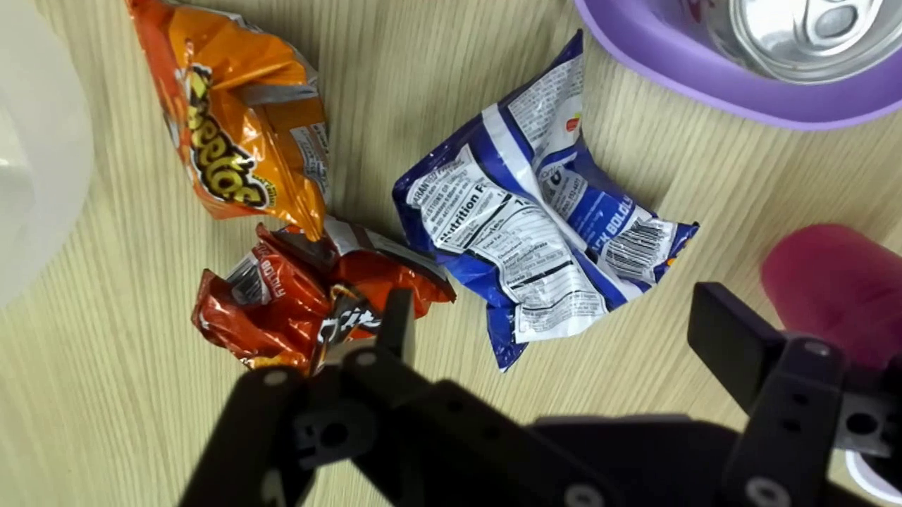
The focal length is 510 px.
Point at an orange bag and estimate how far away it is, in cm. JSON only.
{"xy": [233, 76], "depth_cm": 19.9}
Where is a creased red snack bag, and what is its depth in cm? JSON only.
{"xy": [299, 298], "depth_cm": 28.5}
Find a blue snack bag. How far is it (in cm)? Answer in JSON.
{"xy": [511, 206], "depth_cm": 23.4}
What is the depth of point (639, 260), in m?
0.255
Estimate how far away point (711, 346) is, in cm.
14.7
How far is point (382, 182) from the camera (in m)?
0.289
